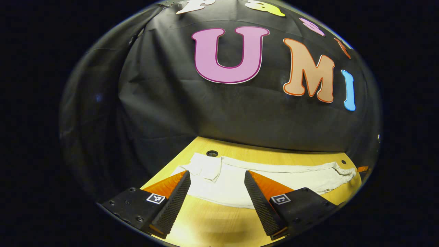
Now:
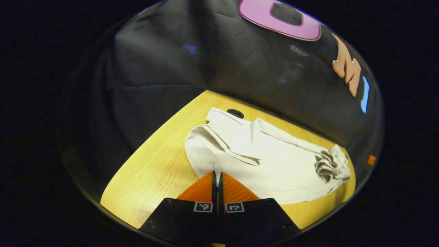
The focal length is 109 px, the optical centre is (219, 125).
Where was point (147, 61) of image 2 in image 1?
[153, 122]
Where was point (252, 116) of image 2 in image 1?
[225, 153]
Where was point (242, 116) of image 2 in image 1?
[216, 155]
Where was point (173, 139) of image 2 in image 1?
[174, 170]
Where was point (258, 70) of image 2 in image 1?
[223, 120]
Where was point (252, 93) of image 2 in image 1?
[225, 135]
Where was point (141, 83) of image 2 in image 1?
[153, 136]
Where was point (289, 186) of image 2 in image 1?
[239, 198]
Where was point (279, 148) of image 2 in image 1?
[237, 174]
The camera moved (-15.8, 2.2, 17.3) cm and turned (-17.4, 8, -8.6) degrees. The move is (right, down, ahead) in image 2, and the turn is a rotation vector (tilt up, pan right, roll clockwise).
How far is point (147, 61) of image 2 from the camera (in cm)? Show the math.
Match in image 1: (153, 122)
Lens distortion: too large to triangulate
Estimated depth ≈ 23.5 cm
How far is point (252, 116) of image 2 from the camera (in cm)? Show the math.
Match in image 1: (225, 153)
Lens distortion: too large to triangulate
Estimated depth ≈ 33.8 cm
